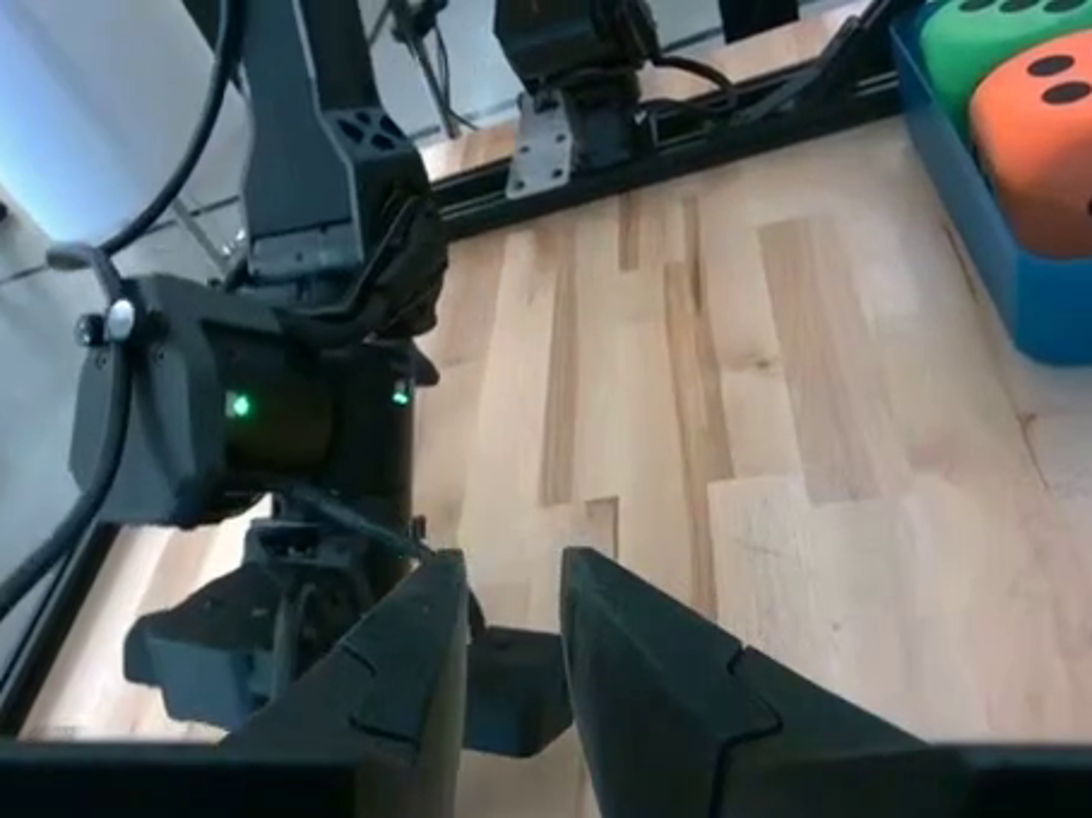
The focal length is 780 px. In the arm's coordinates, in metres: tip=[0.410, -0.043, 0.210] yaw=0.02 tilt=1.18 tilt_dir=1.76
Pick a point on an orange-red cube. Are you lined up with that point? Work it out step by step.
Orange-red cube: pixel (1076, 126)
Going straight down, the gripper lands: below the image
Error right in the image: about 0.220 m
Error up in the image: about 0.262 m
Image right, in the arm's axes = (cos(yaw), sin(yaw)) = (cos(0.02), sin(0.02)) = (1.000, 0.020)
Image up, in the arm's axes = (-sin(yaw), cos(yaw)) = (-0.020, 1.000)
Move = error right * image right + error up * image up = 0.220 * (1.000, 0.020) + 0.262 * (-0.020, 1.000) = (0.215, 0.266) m
New position = tip + move = (0.410, -0.043) + (0.215, 0.266) = (0.625, 0.223) m
Length of the move = sqrt(0.215^2 + 0.266^2) = 0.342 m
Lined up (within 0.02 m)? 0.342 >= 0.02, so no
